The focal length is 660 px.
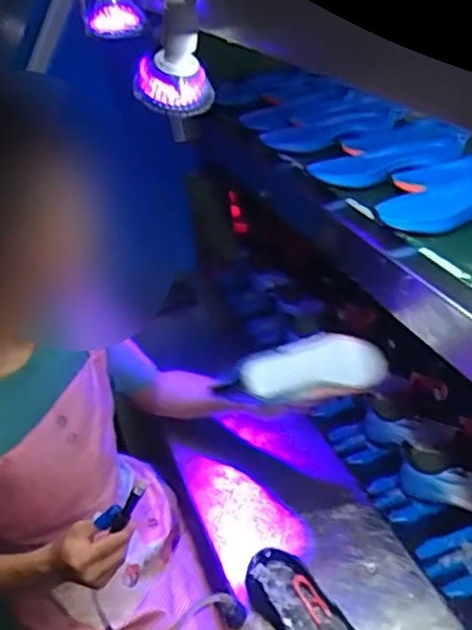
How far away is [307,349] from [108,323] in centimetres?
83.1

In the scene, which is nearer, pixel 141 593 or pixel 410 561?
pixel 410 561

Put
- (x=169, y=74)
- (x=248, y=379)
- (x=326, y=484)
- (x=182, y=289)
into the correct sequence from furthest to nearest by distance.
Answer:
1. (x=182, y=289)
2. (x=326, y=484)
3. (x=248, y=379)
4. (x=169, y=74)

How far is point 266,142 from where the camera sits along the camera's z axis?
1302 mm

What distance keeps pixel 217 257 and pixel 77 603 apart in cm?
100.7

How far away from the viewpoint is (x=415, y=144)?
1136 mm

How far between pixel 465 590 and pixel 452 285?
17.87 inches

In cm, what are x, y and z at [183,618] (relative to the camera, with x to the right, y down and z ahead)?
(-8.5, 49.0, 104.5)

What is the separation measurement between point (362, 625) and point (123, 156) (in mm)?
1197

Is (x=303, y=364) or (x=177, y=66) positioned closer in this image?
(x=177, y=66)

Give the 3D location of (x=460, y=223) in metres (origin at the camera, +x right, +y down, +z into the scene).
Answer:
(0.291, -0.118, 0.853)

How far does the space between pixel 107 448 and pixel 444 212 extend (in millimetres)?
604

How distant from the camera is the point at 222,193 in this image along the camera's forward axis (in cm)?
175.3

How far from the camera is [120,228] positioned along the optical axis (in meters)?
1.668

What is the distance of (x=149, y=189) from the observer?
5.537 ft

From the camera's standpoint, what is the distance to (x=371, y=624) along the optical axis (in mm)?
814

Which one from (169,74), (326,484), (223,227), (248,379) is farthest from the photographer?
(223,227)

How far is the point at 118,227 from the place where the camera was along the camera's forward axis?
5.462 feet

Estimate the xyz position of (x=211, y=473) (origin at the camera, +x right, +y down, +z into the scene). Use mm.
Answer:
(-42, 268, 1108)

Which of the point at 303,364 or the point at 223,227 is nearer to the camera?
the point at 303,364

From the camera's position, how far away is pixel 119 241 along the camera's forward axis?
1.683 m

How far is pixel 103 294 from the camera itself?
65.68 inches

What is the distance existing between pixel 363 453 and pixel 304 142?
593 mm
